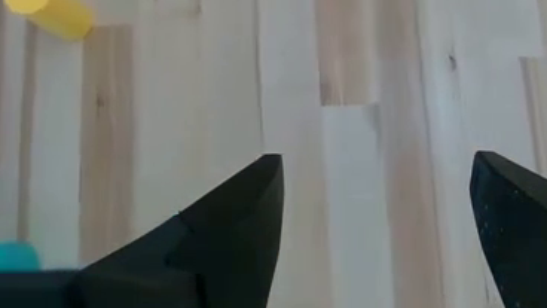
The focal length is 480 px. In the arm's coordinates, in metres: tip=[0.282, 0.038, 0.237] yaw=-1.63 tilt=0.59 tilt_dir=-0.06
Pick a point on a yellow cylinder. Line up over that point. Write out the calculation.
Yellow cylinder: at (37, 0)
Spot straight below the gripper: (344, 199)
Gap right in the picture ≈ -0.198 m
Gap up in the picture ≈ 0.122 m
Picture right, in the arm's axes = (cos(yaw), sin(yaw)) = (cos(-1.63), sin(-1.63)) = (-0.059, -0.998)
Picture up, in the arm's axes = (-sin(yaw), cos(yaw)) = (0.998, -0.059)
Move = gap right · picture right + gap up · picture up = -0.198 · (-0.059, -0.998) + 0.122 · (0.998, -0.059) = (0.133, 0.190) m
Target = tip + move = (0.282, 0.038) + (0.133, 0.190) = (0.415, 0.228) m
Length of the move = √(0.133² + 0.190²) = 0.232 m
Lined up before moving (within 0.02 m)? 0.232 ≥ 0.02, so no
